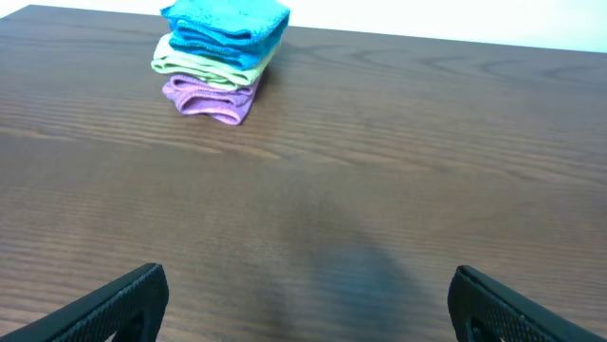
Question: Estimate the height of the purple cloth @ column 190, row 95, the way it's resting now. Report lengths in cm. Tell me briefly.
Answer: It stands 3.6 centimetres high.

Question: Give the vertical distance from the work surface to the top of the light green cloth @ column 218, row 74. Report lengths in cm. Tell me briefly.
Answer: Its top is 6.5 centimetres up.

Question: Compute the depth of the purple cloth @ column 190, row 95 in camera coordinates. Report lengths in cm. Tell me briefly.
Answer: The depth is 33.9 centimetres.

